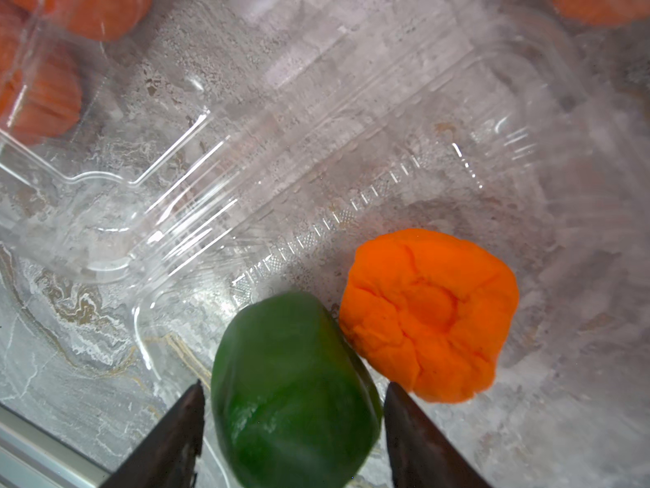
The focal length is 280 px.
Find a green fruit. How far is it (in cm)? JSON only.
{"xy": [294, 393], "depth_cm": 8.9}
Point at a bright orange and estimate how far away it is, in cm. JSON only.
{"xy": [430, 299], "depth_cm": 9.6}
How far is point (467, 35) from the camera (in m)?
0.128
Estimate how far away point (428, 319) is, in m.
0.097
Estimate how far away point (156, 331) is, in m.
0.177
